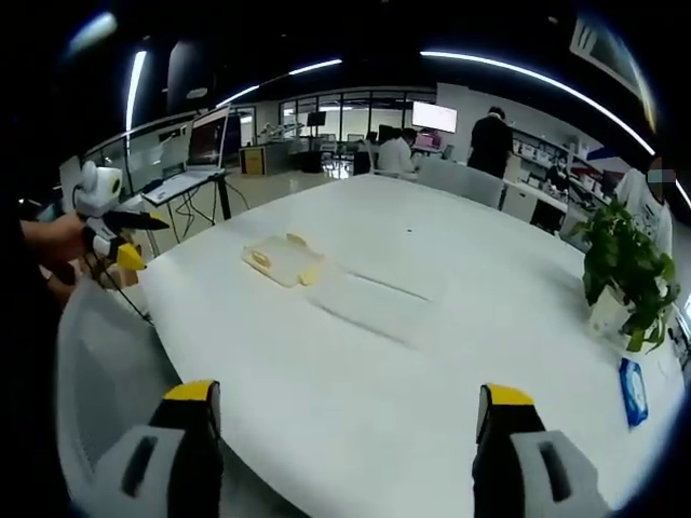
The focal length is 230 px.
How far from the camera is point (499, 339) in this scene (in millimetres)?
299

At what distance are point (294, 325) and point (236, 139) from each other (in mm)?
6429

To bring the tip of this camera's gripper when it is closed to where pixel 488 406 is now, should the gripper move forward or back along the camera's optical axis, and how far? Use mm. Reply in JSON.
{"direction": "back", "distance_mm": 55}

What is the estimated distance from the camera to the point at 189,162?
27.94 inches

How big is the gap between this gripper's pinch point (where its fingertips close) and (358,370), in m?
0.151

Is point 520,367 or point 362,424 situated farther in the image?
point 520,367

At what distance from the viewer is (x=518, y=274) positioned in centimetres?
45.1

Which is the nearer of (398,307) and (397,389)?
(397,389)

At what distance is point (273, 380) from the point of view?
24.7 cm

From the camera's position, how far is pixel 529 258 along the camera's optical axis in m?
0.525

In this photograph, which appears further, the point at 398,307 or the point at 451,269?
the point at 451,269

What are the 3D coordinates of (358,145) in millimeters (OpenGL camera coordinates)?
(244, 2822, -4298)

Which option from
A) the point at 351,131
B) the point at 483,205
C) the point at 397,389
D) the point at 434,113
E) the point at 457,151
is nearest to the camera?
the point at 397,389

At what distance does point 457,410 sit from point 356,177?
45.23 inches

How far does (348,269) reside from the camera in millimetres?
440

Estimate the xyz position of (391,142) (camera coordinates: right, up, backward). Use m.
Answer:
(0.489, 1.490, -2.190)

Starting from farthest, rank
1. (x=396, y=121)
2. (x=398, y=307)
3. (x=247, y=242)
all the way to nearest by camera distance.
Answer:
(x=396, y=121) → (x=247, y=242) → (x=398, y=307)

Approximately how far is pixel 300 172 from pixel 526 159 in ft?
16.142

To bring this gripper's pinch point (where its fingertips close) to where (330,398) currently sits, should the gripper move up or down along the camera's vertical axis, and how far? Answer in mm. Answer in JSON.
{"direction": "down", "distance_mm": 85}

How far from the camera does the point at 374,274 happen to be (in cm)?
42.7

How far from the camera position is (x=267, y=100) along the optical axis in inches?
182.49

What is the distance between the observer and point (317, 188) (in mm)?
921

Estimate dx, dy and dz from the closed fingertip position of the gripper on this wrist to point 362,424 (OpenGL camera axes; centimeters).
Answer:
(0.5, -10.6, -8.1)

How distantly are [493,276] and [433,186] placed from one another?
77.5 centimetres

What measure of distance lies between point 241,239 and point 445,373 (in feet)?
1.766

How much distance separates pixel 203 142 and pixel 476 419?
1061mm

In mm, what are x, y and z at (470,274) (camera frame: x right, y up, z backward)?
(264, 3, -439)
